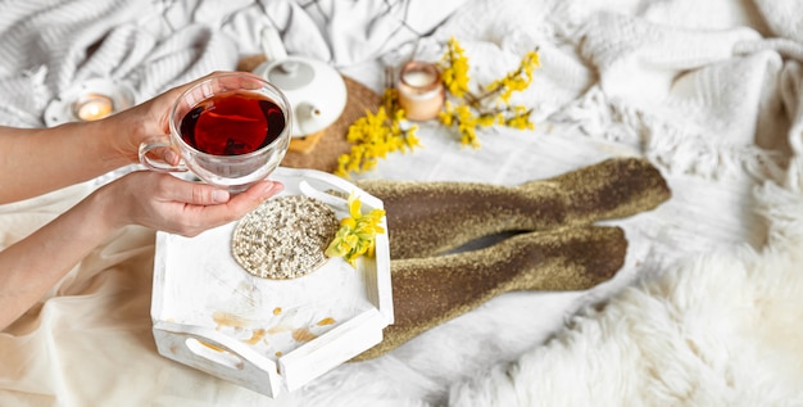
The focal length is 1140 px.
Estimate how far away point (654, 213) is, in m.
1.547
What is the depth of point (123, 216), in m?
1.100
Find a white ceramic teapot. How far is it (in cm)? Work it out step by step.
Pixel: (303, 85)
Edges: (262, 31), (332, 122)
Apparent size = √((332 − 262)² + (122 − 31)²) = 115 px
Actual size ≈ 15.4 cm
Depth = focal length × actual size / apparent size = 1140 × 15.4 / 115 = 152.7 cm
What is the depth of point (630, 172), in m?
1.528
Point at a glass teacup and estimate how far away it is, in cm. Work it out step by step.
Pixel: (226, 131)
Edges: (140, 158), (290, 112)
Apparent size = √((290 − 140)² + (158 − 112)²) = 157 px
Actual size ≈ 14.3 cm
Depth = focal length × actual size / apparent size = 1140 × 14.3 / 157 = 103.8 cm
